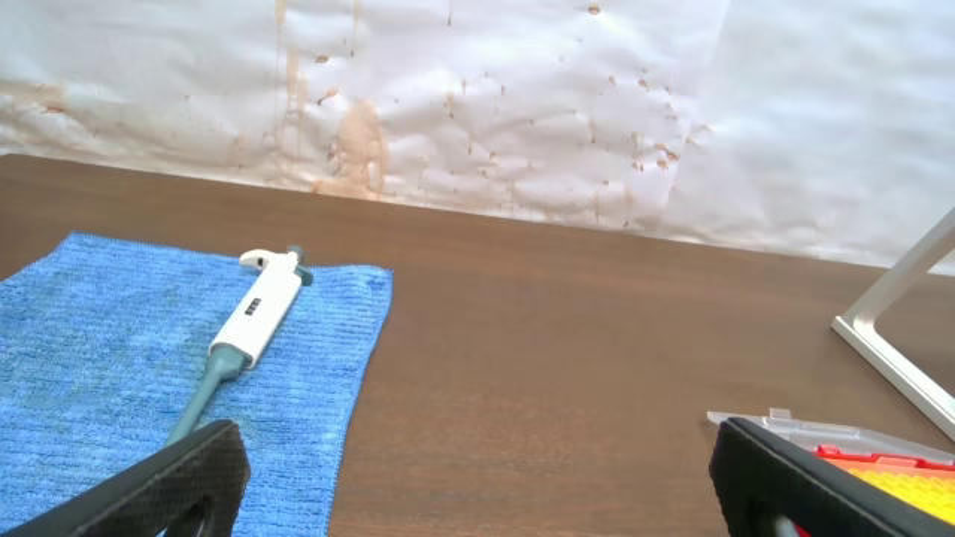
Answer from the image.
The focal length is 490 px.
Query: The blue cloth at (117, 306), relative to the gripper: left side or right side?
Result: I'm going with left.
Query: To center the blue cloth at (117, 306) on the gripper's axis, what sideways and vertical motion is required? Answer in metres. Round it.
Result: Move 0.28 metres to the left and 0.11 metres down.
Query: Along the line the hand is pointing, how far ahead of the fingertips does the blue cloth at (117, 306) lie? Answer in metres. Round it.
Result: I'd say 0.22 metres.
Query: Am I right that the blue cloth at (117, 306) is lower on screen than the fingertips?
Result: No.
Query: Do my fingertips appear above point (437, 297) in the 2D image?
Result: No.
